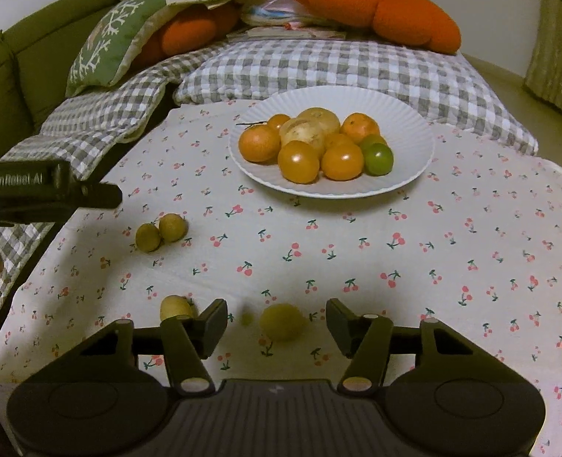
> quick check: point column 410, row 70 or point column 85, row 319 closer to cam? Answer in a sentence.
Point column 410, row 70 and point column 85, row 319 differ in depth, and the closer of them is point column 85, row 319.
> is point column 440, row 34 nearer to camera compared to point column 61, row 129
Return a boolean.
true
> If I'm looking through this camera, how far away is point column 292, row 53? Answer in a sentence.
Point column 292, row 53 has a depth from the camera of 12.6 inches.
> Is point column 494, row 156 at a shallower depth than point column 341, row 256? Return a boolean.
false
